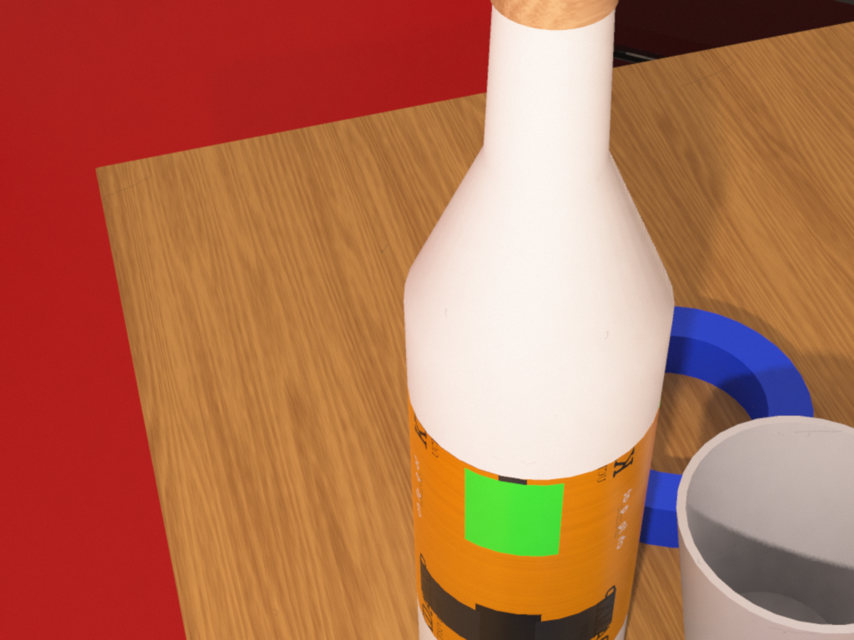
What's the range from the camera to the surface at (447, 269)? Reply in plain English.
That's 0.367 metres.
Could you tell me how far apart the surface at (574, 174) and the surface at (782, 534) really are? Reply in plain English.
Roughly 0.229 metres.
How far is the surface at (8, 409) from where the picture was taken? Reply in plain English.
The surface at (8, 409) sits about 1.548 metres away.
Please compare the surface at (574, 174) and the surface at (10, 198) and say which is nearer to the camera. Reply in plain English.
The nearer one is the surface at (574, 174).
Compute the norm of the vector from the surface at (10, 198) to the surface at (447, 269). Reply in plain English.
Somewhere around 1.539 metres.
